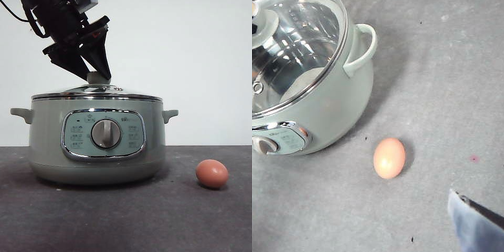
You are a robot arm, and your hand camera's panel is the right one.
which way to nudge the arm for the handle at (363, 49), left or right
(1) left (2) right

2

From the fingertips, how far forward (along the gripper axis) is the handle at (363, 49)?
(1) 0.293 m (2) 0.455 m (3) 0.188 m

1

